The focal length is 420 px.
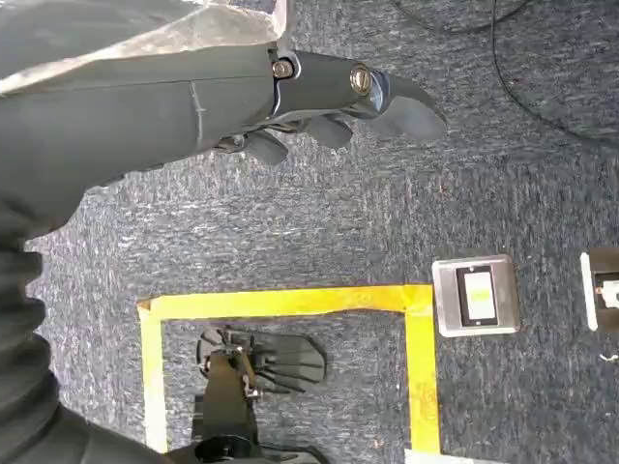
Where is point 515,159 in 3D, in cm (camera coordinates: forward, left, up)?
(62.0, -31.0, 10.8)

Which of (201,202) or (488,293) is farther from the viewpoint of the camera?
(201,202)

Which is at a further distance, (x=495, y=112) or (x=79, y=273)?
(x=79, y=273)

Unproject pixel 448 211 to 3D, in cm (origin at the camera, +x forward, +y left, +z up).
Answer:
(64.6, -21.5, 3.2)

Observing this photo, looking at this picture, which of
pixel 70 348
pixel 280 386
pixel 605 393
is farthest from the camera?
pixel 70 348

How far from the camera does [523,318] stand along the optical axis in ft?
2.01

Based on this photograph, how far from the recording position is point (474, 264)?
0.63 metres

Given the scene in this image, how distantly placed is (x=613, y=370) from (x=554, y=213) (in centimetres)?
23.8

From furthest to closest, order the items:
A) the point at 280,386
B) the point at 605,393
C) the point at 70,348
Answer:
1. the point at 70,348
2. the point at 280,386
3. the point at 605,393

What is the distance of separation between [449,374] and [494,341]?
0.281 ft

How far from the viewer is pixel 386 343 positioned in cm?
67.0

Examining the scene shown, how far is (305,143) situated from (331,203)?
0.11m

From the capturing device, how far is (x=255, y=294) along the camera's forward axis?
0.74m

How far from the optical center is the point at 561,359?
0.60 m

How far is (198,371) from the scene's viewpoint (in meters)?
0.78

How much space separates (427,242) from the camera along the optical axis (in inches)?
25.77

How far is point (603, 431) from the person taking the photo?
580 millimetres

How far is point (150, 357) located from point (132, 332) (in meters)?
0.06

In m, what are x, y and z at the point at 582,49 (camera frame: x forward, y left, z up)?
(0.599, -0.399, 0.267)

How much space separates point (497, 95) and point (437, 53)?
0.12 metres

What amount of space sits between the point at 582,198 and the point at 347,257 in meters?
0.36

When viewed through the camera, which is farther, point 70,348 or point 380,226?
point 70,348

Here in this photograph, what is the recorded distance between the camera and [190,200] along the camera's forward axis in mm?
781
